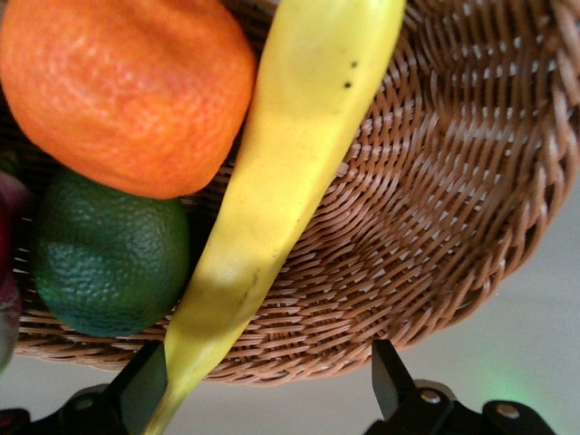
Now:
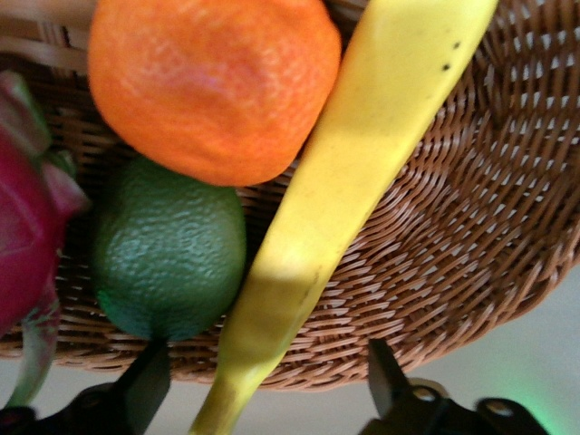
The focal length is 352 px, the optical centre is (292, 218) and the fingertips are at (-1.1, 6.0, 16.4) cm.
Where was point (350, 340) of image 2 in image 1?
[299, 338]
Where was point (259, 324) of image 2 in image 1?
[199, 325]
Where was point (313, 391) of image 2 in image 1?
[261, 385]
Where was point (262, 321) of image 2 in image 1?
[202, 321]
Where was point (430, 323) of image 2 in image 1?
[374, 325]
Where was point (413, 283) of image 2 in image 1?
[363, 285]
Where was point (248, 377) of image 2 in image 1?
[187, 373]
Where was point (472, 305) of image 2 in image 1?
[413, 310]
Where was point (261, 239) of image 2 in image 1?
[205, 241]
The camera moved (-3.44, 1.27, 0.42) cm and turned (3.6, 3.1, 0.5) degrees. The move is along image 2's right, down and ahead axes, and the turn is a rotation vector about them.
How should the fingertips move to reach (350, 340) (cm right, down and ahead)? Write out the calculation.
Match in image 1: (299, 338)
Lens distortion: small
Without the rotation = (299, 338) rotated by (-3.6, -3.1, -0.5) degrees = (281, 363)
Disparity in x = 281 - 350 = -69 px
Pixels from centre = 281 - 292 = -11 px
Depth = (focal length * move right - pixels from centre * move ahead) / disparity = (352 * (-3.44) - (-11) * 0.42) / (-69) = (-1210.88 - (-4.62)) / (-69) = -1206.26 / (-69) = 17.5 cm
Right of the camera = (x - centre x) * depth / focal length = (350 - 292) * 17.5 / 352 = 2.9 cm
Down from the camera = (y - centre y) * depth / focal length = (340 - 218) * 17.5 / 352 = 6.1 cm
From the fingertips = (right, down, depth) - fingertips = (2.9, 6.1, 17.5) - (-1.1, 6.0, 16.4) = (4.0, 0.1, 1.1) cm
Between the fingers? maybe
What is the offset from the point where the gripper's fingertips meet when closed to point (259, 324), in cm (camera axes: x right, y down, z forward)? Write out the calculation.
Match in image 1: (199, 325)
Lens distortion: small
Without the rotation = (199, 325) rotated by (-3.6, -3.1, -0.5) degrees = (177, 353)
Disparity in x = 177 - 259 = -82 px
Pixels from centre = 177 - 292 = -115 px
Depth = (focal length * move right - pixels from centre * move ahead) / disparity = (352 * (-3.44) - (-115) * 0.42) / (-82) = (-1210.88 - (-48.3)) / (-82) = -1162.58 / (-82) = 14.2 cm
Right of the camera = (x - centre x) * depth / focal length = (259 - 292) * 14.2 / 352 = -1.3 cm
Down from the camera = (y - centre y) * depth / focal length = (324 - 218) * 14.2 / 352 = 4.3 cm
From the fingertips = (right, down, depth) - fingertips = (-1.3, 4.3, 14.2) - (-1.1, 6.0, 16.4) = (-0.2, -1.7, -2.2) cm
Between the fingers? no
